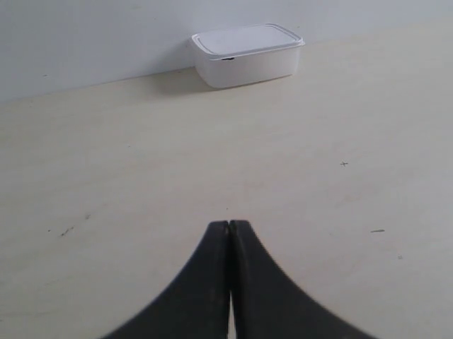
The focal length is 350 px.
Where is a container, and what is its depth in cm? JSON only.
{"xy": [241, 56], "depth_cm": 57.7}
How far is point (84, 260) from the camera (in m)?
0.324
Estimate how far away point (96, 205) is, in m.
0.383
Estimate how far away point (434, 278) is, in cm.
29.5
